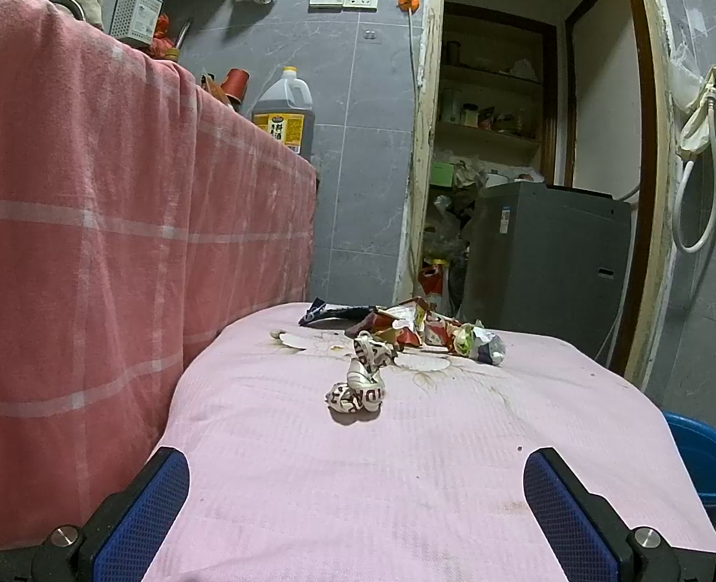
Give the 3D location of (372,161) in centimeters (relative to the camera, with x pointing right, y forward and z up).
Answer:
(3.3, 88.4, 30.0)

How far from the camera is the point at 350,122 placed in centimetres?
87.2

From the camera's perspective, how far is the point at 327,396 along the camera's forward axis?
0.27m

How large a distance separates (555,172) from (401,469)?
218.7 cm

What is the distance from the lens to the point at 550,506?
0.09 meters

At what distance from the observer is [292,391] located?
0.28 metres

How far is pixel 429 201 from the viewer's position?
1.90 m

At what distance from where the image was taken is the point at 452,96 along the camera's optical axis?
2035 millimetres

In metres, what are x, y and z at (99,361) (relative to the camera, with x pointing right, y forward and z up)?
(-0.161, 0.207, -0.040)

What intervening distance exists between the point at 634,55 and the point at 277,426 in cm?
182.8

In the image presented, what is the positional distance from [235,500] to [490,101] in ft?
7.73

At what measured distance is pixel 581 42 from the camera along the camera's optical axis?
1602 millimetres

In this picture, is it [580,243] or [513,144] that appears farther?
[513,144]

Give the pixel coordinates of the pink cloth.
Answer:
(415, 548)

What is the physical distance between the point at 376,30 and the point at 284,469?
98.2cm

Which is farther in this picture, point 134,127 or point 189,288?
point 189,288

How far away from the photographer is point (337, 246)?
0.92 m

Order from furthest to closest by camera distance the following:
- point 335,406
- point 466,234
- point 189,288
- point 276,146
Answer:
1. point 466,234
2. point 276,146
3. point 189,288
4. point 335,406
